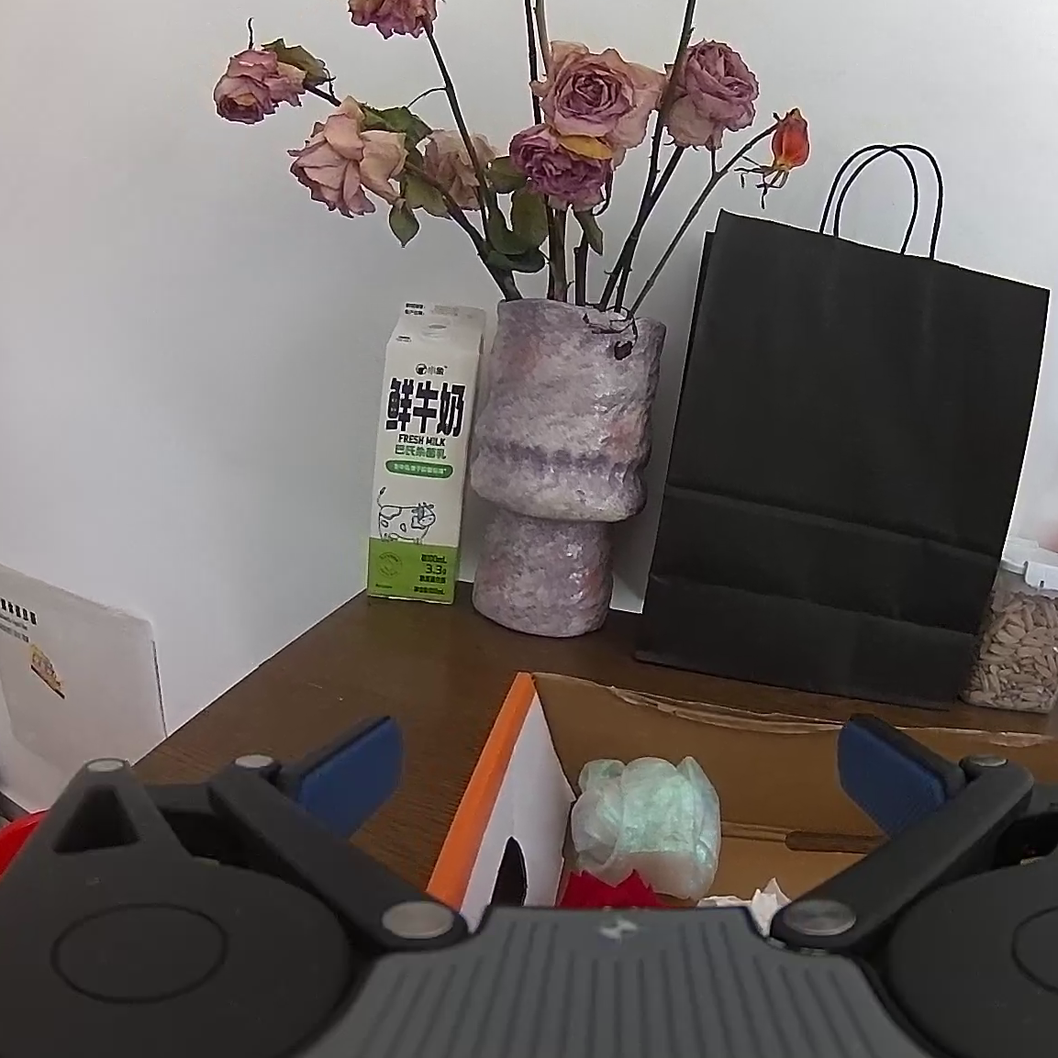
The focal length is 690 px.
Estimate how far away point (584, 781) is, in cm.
26.8
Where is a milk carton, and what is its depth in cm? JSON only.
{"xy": [435, 344], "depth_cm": 48.1}
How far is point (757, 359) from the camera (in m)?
0.449
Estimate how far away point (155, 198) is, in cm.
56.2
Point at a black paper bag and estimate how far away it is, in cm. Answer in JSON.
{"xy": [848, 443], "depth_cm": 45.2}
